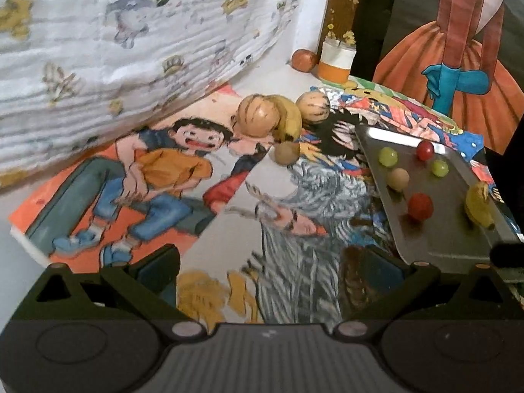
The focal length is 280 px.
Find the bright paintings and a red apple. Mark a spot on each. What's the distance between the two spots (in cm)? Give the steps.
Bright paintings: at (153, 177), depth ≈ 24.7 cm
Red apple: at (303, 60), depth ≈ 66.2 cm
Offset across the image ≈ 35.3 cm
Depth offset = 66.2 − 24.7 = 41.5 cm
Distance = √(offset across the image² + depth offset²) = √(35.3² + 41.5²) = 54.5 cm
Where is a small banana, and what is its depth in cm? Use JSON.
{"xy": [479, 206], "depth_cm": 26.7}
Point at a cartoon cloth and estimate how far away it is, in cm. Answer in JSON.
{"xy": [115, 9], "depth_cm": 17.0}
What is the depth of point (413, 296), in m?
0.071
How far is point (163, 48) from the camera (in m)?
0.241
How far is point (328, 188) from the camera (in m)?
0.285
